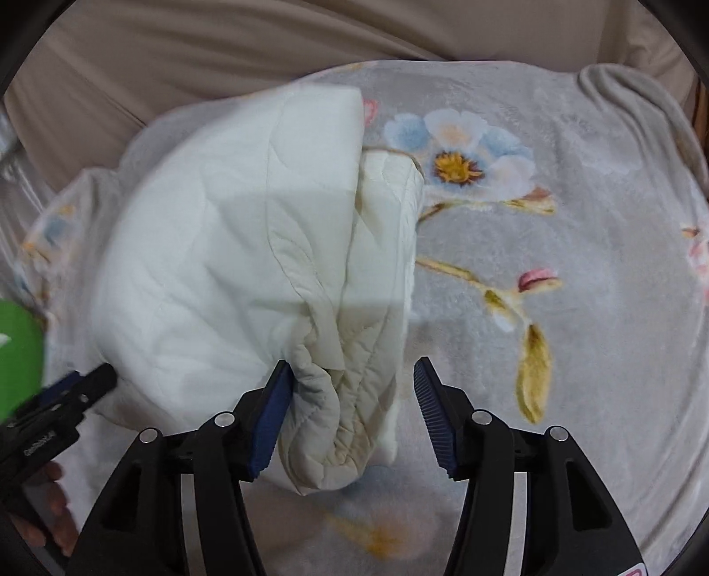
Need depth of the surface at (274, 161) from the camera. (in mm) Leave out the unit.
123
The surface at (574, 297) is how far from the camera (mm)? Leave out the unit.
154
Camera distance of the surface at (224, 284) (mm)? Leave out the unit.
114
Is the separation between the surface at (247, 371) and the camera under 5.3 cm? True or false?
false
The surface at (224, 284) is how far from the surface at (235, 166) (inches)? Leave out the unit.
2.5
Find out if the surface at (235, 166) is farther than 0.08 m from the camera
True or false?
true
